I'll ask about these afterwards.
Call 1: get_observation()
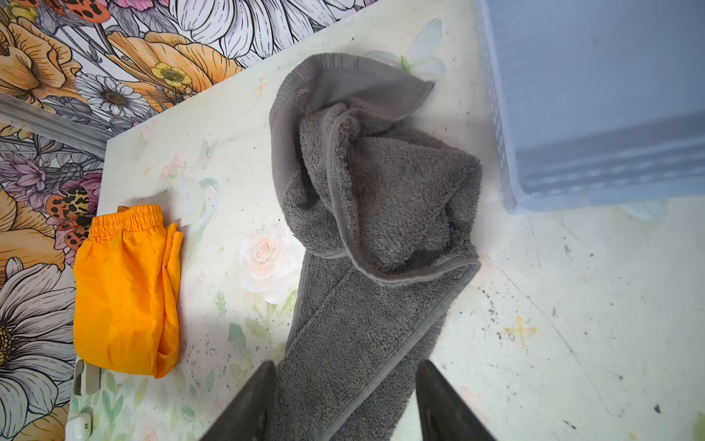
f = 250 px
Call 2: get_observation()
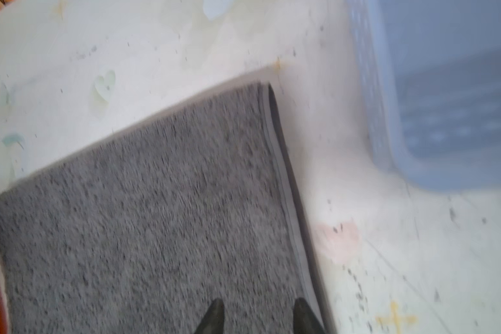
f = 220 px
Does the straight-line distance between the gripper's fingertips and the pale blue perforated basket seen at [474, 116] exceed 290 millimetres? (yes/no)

No

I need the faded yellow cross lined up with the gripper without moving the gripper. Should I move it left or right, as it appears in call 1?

Left

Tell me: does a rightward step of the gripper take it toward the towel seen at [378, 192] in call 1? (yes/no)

Yes

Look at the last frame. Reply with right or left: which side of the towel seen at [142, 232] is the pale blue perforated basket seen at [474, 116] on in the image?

Right

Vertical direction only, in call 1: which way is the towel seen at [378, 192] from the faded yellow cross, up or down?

Up

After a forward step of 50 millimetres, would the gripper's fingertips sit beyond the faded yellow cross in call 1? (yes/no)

No

